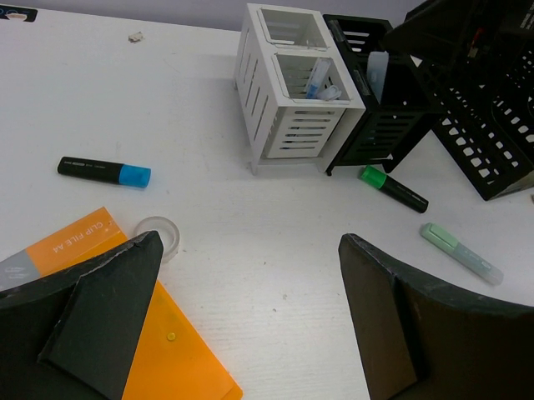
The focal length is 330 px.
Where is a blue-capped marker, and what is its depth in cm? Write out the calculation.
Position in the image: (104, 171)
Edge pixels: (59, 164), (149, 179)
Apparent size = √((149 - 59)² + (179 - 164)²) = 91 px
Actual size ≈ 10.7 cm
Distance = focal length · actual size / apparent size = 330 · 10.7 / 91 = 38.8 cm
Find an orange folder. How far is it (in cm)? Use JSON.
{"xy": [179, 359], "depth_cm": 31.6}
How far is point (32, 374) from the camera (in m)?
0.07
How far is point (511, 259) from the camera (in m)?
0.47
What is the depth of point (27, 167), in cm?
39.0
